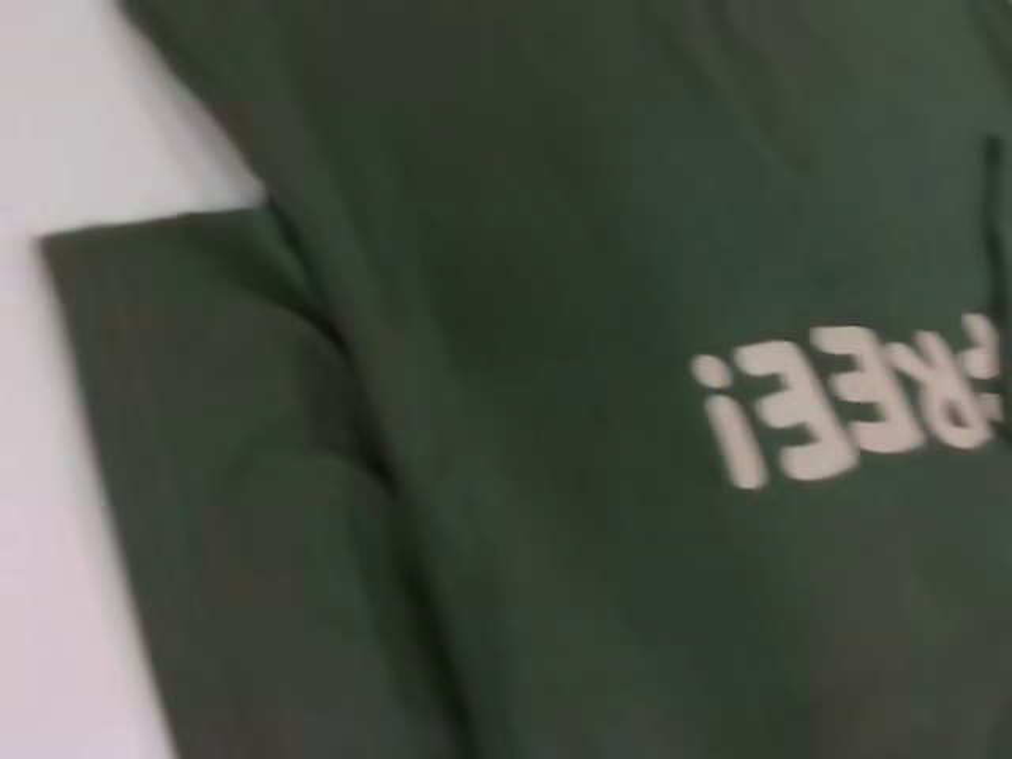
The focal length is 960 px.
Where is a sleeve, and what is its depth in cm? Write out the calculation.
Position in the image: (275, 584)
Endpoints: (118, 539), (382, 459)
Apparent size = √((382 - 118)² + (539 - 459)²) = 276 px
Actual size ≈ 7.4 cm
Depth = focal length · actual size / apparent size = 960 · 7.4 / 276 = 25.7 cm
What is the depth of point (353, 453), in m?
0.278
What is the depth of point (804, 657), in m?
0.315
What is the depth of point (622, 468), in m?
0.314
